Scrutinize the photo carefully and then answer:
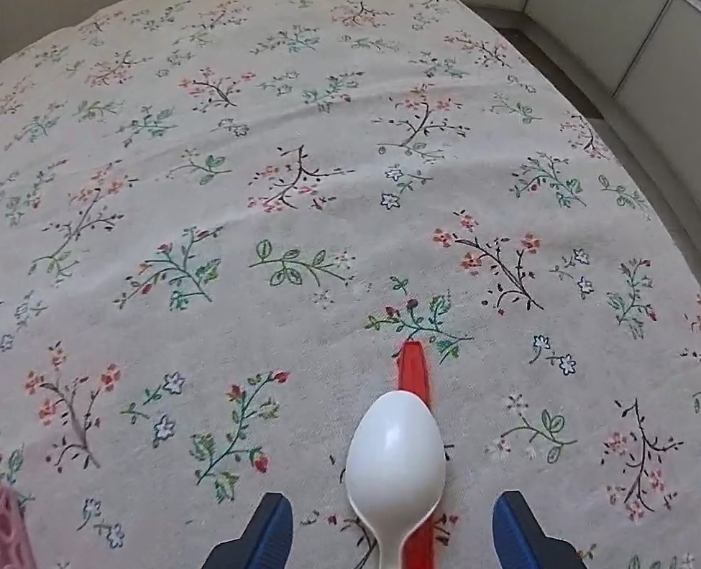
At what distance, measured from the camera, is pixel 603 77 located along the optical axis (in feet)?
2.475

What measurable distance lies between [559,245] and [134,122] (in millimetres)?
264

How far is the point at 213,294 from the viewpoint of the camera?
0.185m

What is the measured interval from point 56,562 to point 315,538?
111 mm

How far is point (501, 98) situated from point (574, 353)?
0.619 feet

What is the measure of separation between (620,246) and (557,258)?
0.047 meters

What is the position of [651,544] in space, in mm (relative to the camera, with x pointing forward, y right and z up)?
(134, 132, -106)

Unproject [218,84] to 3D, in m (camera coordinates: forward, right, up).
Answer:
(0.273, -0.090, 0.141)

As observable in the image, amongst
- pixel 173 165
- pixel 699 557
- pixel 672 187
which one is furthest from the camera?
pixel 672 187

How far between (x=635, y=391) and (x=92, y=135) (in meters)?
0.349

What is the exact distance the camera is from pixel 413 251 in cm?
20.0

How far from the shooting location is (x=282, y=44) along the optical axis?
29.9 centimetres

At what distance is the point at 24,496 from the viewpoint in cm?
13.5

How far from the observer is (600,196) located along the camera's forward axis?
0.231 metres

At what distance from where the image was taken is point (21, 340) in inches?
6.73

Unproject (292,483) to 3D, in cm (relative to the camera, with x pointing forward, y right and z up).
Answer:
(14.7, -2.2, -7.1)

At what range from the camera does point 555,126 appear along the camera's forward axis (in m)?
0.268

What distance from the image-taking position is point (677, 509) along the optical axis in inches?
5.59

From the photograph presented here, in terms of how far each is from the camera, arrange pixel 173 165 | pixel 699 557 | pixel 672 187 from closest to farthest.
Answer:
pixel 699 557
pixel 173 165
pixel 672 187

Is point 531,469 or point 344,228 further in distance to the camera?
point 344,228

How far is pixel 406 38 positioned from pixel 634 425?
312 millimetres

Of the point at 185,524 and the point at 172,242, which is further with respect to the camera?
the point at 172,242

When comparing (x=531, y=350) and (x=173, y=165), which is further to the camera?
(x=173, y=165)
